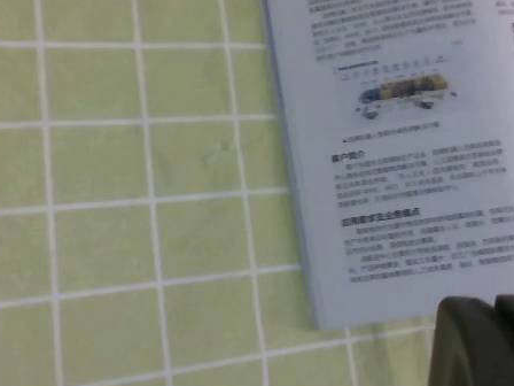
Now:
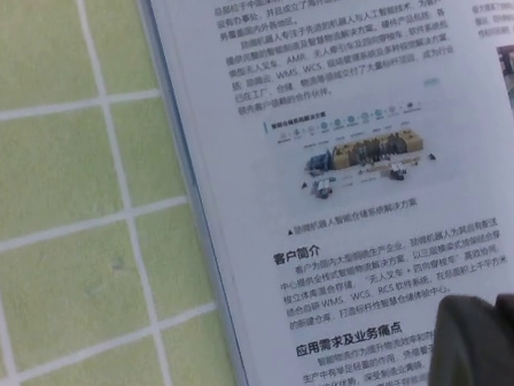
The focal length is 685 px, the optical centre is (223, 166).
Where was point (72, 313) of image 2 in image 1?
[192, 169]
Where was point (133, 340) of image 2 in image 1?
[229, 196]
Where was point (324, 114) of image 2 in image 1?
[376, 62]
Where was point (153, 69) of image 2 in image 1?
[262, 30]
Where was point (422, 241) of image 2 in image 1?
[441, 152]
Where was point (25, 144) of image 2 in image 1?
[175, 64]
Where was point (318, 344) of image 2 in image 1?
[357, 218]
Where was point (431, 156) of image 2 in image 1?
[453, 93]
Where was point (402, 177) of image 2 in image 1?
[429, 107]
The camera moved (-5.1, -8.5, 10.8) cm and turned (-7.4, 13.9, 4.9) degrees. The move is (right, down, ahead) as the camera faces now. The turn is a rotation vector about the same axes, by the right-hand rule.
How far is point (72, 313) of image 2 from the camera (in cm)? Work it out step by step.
Match in image 1: (192, 169)
Lens distortion: small
Corrected for the turn = (192, 169) rotated by (7.4, -13.9, -4.9) degrees = (16, 88)
Shift in y = 88 - 313 = -225 px
Pixels from centre = 88 - 166 = -78 px
Depth = (focal length × move down - pixels from centre × move ahead) / shift = (685 × (-8.5) - (-78) × 10.8) / (-225) = (-5822.5 - (-842.4)) / (-225) = -4980.1 / (-225) = 22.1 cm
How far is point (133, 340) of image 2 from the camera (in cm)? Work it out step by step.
Match in image 1: (229, 196)
Lens distortion: small
Corrected for the turn = (229, 196) rotated by (7.4, -13.9, -4.9) degrees = (58, 113)
Shift in y = 113 - 340 = -227 px
Pixels from centre = 113 - 166 = -53 px
Depth = (focal length × move down - pixels from centre × move ahead) / shift = (685 × (-8.5) - (-53) × 10.8) / (-227) = (-5822.5 - (-572.4)) / (-227) = -5250.1 / (-227) = 23.1 cm
